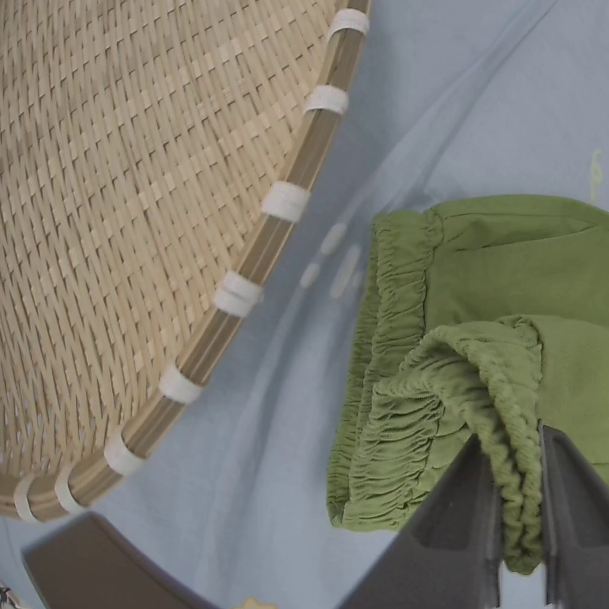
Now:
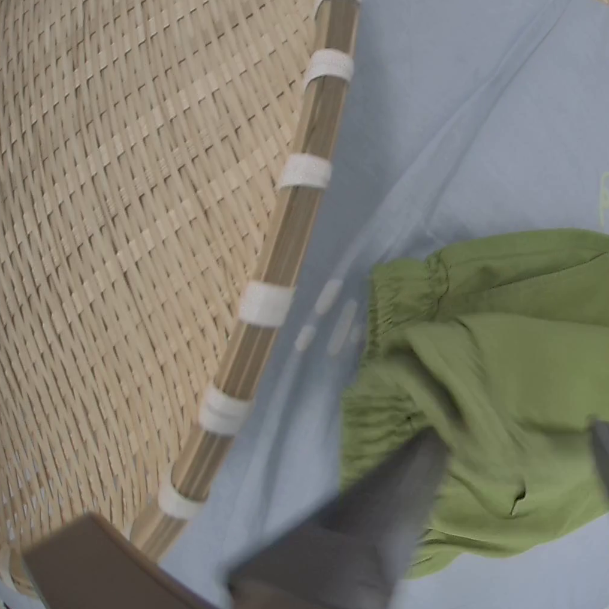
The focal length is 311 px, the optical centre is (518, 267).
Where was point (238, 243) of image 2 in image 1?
[255, 182]
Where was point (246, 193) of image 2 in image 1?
[264, 140]
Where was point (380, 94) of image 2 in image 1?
[386, 64]
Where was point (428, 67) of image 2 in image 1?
[430, 42]
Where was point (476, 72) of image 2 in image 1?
[473, 49]
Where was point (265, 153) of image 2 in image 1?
[283, 106]
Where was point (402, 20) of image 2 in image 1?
[407, 0]
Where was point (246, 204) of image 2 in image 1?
[264, 149]
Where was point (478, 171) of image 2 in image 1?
[474, 138]
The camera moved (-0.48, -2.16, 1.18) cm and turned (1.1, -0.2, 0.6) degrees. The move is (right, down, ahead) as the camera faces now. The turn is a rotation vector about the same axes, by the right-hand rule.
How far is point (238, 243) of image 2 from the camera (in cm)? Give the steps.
In image 1: (255, 182)
Lens distortion: too large to triangulate
Depth by eye ≈ 8.6 cm
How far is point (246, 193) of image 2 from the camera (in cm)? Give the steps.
In image 1: (264, 140)
Lens distortion: too large to triangulate
Depth by eye ≈ 8.7 cm
